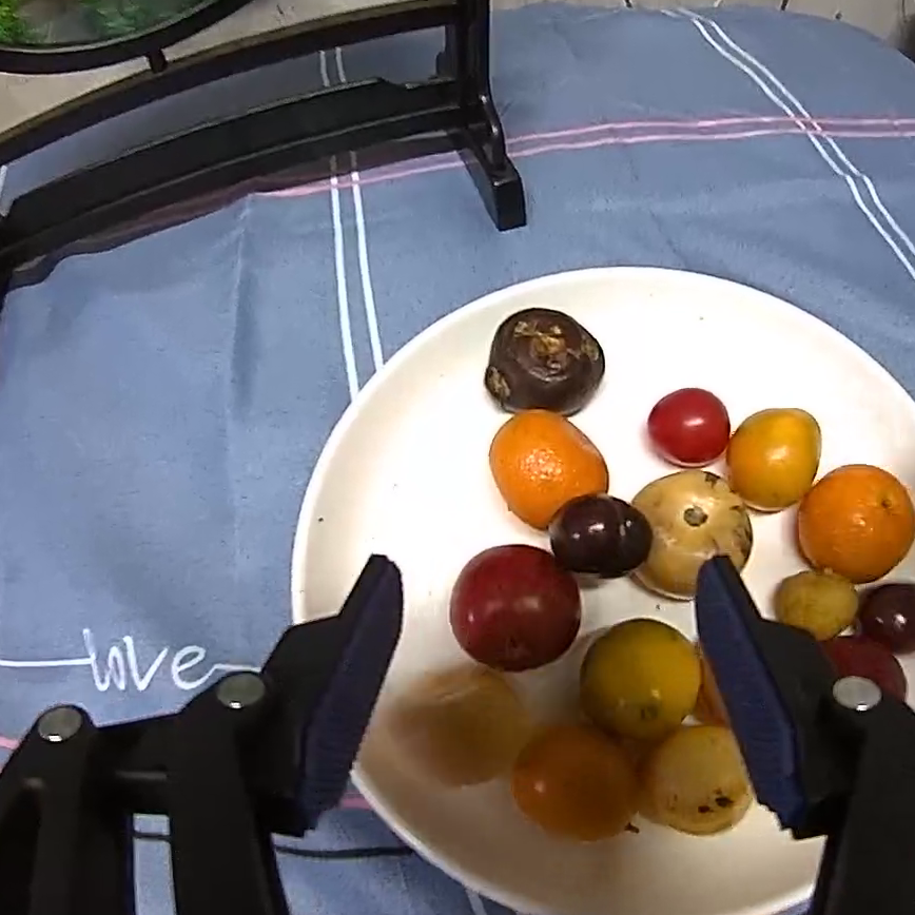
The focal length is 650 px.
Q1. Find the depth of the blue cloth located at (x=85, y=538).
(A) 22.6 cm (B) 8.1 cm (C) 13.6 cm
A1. (A)

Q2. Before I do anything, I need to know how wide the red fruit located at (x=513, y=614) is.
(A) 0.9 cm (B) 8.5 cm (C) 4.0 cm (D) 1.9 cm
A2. (C)

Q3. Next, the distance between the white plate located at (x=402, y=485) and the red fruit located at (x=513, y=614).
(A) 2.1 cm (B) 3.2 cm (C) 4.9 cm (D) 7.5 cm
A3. (D)

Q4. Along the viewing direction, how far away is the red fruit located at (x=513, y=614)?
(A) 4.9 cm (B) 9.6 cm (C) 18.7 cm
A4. (C)

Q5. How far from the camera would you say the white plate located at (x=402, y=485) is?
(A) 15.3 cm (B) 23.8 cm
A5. (B)

